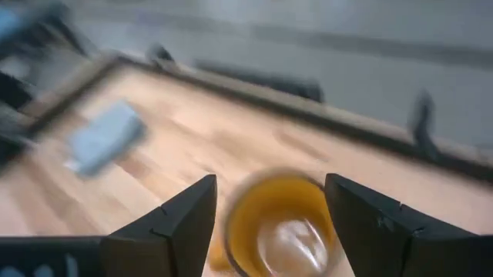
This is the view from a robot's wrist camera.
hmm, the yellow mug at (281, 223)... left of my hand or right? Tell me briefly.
Relative to the gripper, the yellow mug at (281, 223) is on the right.

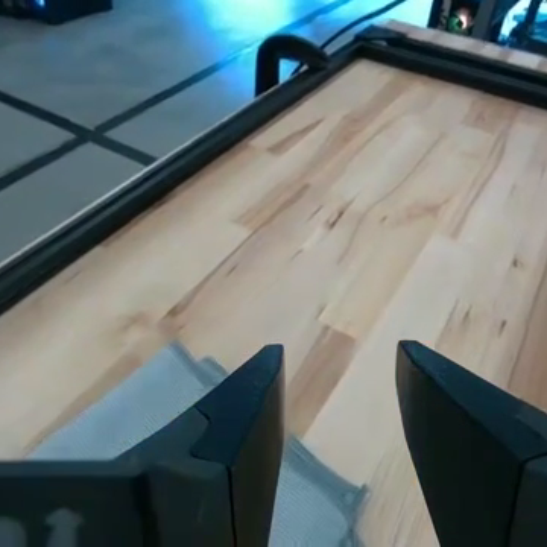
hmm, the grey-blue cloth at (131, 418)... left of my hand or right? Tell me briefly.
Relative to the gripper, the grey-blue cloth at (131, 418) is on the left.

